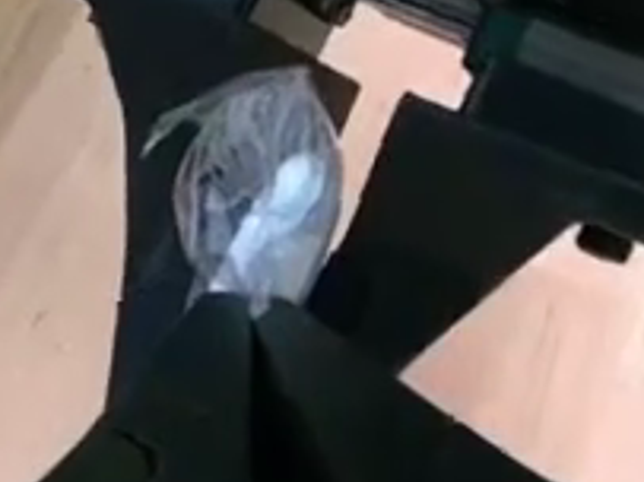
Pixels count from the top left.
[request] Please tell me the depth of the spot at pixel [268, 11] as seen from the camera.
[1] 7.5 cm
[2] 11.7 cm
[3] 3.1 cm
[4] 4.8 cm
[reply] 2
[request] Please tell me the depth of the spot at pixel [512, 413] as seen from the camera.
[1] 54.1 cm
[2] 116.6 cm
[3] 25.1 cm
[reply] 3
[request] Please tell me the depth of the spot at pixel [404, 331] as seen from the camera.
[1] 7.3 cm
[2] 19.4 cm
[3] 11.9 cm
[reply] 3
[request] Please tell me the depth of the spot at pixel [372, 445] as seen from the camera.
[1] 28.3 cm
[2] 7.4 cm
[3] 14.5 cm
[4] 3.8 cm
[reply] 2
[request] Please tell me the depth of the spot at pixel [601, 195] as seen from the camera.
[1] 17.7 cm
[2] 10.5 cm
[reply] 2
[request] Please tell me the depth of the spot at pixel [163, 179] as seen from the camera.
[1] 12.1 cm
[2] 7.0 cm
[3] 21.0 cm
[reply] 1
